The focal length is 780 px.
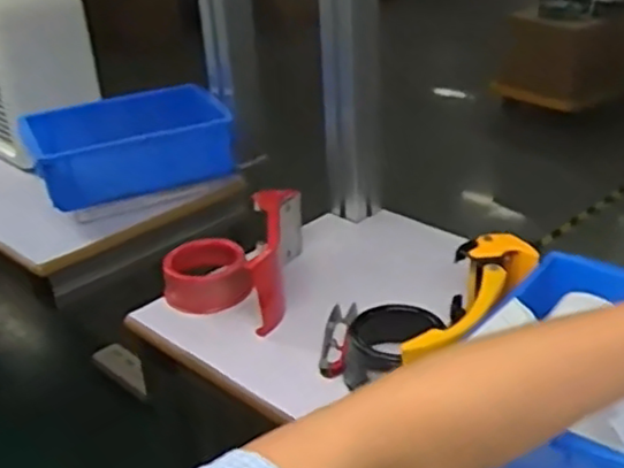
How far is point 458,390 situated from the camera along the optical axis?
0.369 metres

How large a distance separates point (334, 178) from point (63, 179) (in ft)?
0.877

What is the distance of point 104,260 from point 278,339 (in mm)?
234

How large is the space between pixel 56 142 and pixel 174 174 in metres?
0.115

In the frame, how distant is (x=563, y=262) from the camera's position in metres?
0.602

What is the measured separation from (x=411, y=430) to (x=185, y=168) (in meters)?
0.485

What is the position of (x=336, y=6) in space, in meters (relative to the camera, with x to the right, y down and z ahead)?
(0.024, -0.220, 0.755)

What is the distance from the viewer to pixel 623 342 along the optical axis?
14.87 inches

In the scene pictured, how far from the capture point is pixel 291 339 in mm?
626

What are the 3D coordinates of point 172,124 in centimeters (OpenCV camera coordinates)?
(-13.6, -10.7, 77.1)

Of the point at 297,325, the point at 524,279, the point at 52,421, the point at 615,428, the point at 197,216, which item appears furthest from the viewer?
the point at 52,421

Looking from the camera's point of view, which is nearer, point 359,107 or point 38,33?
point 359,107

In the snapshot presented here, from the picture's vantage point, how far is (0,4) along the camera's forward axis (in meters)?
0.858

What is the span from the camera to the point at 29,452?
123.5cm

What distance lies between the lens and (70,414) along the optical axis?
1275mm

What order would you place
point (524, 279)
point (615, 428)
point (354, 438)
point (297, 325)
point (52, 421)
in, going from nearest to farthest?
point (354, 438), point (615, 428), point (524, 279), point (297, 325), point (52, 421)

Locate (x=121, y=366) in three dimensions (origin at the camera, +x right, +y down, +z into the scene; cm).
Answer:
(-31.0, 21.6, 128.7)

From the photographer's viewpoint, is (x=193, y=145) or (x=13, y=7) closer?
(x=193, y=145)

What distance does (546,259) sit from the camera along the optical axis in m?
0.594

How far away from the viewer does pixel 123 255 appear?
782mm

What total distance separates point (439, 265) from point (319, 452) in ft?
1.089

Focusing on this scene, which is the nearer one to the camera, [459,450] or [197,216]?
[459,450]

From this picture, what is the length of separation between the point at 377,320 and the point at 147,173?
1.027 feet
